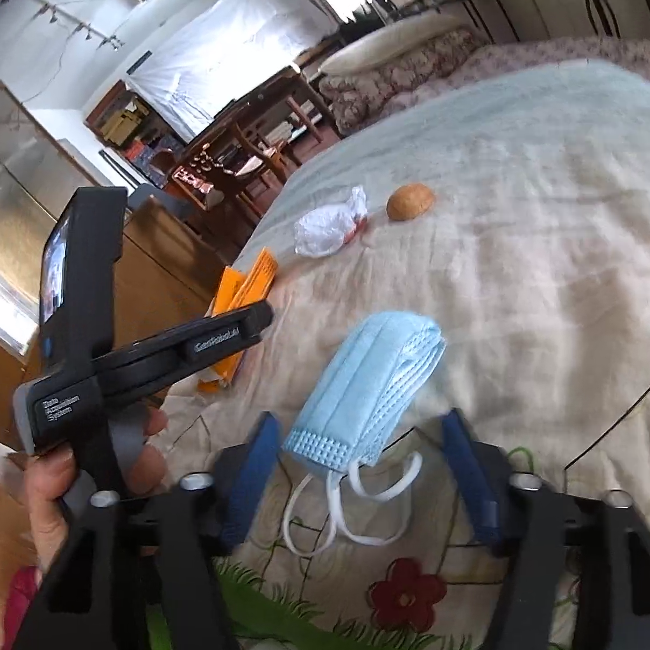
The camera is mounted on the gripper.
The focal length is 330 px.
A rangefinder aimed at the wrapper accidentally measured the mask instead. Is the resulting reading for the wrapper too low or too high?
Answer:
too low
Suppose a radar at the camera lens pinged once. Would the echo off the wrapper arrive before the echo off the mask?
Answer:
no
